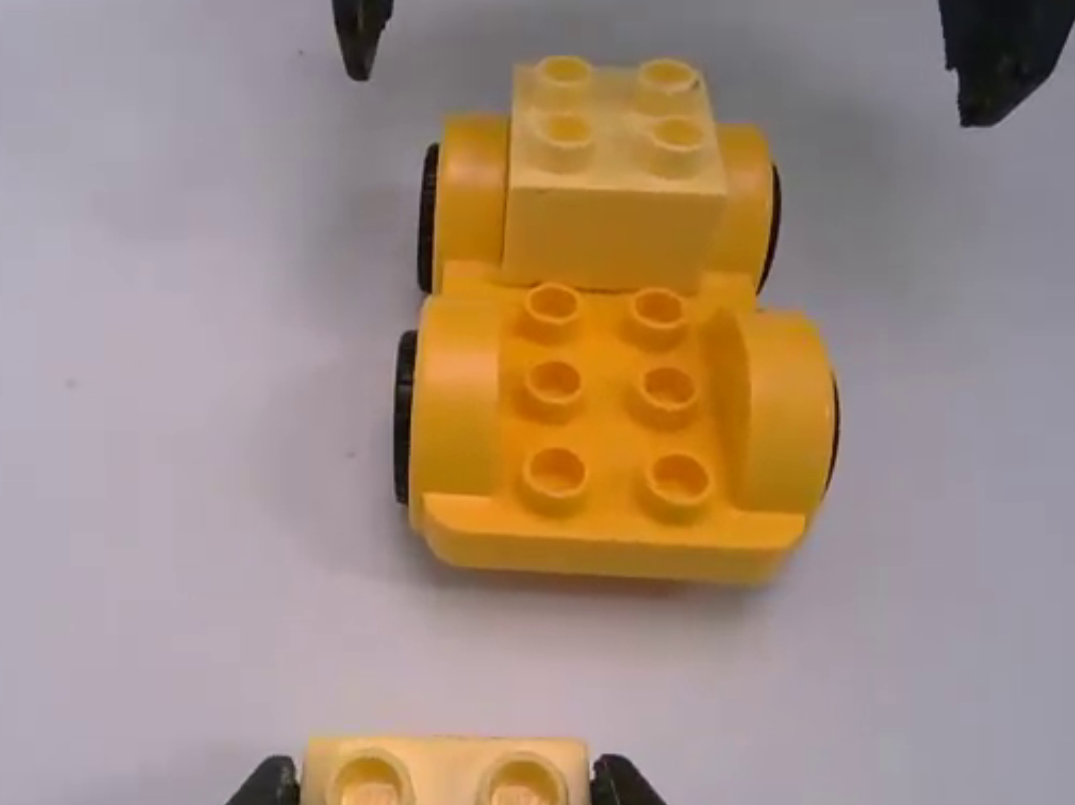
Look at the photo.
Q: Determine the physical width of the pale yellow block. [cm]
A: 3.2 cm
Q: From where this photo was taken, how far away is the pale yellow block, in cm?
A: 12.2 cm
